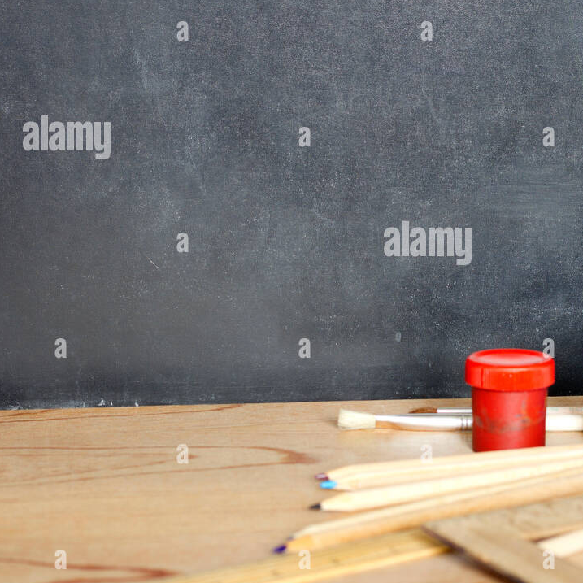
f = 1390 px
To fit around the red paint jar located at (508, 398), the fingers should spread 4.0cm.
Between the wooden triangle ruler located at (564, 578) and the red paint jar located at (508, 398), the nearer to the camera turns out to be the wooden triangle ruler.
